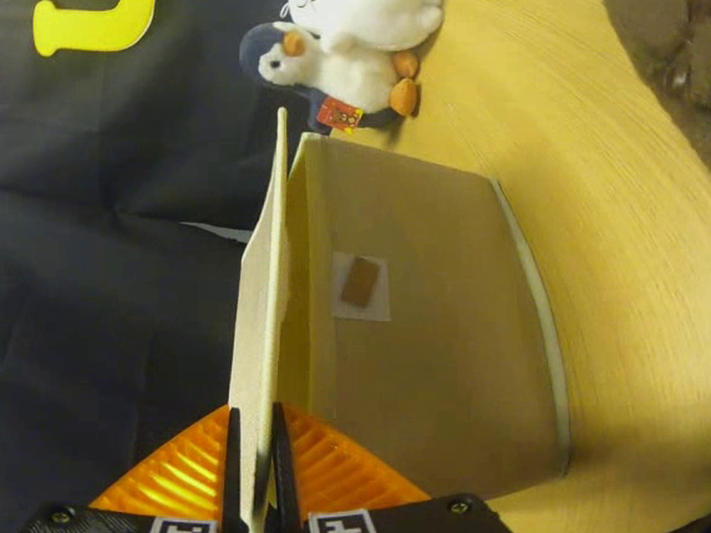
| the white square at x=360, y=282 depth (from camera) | 0.223 metres |
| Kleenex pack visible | no |
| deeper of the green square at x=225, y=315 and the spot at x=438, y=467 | no green square in view |
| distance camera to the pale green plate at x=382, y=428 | no pale green plate in this image |
